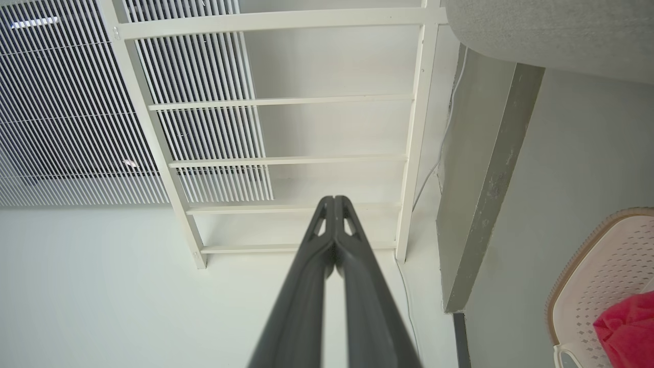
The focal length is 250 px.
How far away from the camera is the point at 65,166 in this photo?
104.7cm

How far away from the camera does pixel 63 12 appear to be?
0.712 meters

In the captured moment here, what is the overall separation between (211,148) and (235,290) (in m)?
0.581

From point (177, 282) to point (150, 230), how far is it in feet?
0.892

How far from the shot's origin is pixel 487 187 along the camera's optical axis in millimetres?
703

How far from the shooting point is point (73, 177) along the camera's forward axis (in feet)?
3.540

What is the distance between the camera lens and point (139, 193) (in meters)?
1.116

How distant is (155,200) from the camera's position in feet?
3.725

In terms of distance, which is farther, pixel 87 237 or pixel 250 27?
pixel 87 237

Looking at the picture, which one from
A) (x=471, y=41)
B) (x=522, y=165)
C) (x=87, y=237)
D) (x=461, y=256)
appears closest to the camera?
(x=471, y=41)

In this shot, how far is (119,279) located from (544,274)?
59.10 inches

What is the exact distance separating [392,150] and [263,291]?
78.6 centimetres

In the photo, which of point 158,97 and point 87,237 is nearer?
point 158,97

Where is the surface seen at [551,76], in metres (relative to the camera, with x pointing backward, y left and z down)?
(-0.535, -0.495, -0.235)

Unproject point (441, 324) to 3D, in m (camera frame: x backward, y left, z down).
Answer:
(-0.966, -0.446, 0.555)

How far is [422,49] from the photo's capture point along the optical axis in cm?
65.9

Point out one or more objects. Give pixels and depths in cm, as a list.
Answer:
- laundry basket (603, 266): 34.3 cm

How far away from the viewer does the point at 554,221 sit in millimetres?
546
